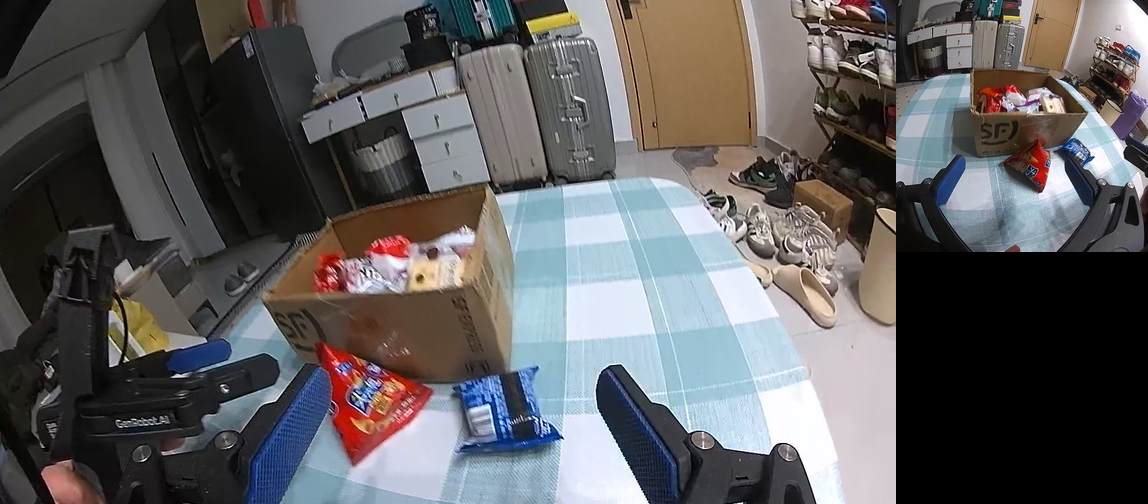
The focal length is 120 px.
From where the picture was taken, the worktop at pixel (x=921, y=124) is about 10.8 in away.
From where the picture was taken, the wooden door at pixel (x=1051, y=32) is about 90.1 in away.
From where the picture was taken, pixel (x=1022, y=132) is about 8.6 in away.
